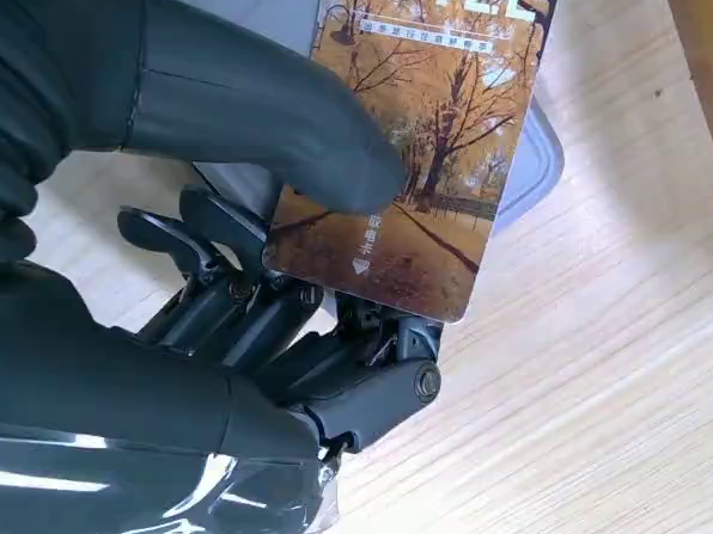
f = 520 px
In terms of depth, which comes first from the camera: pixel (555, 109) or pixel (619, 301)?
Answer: Pixel (555, 109) is closer.
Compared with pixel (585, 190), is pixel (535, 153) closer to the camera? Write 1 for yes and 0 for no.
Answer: 1
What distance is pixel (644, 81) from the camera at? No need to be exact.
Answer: Close to 8 in.
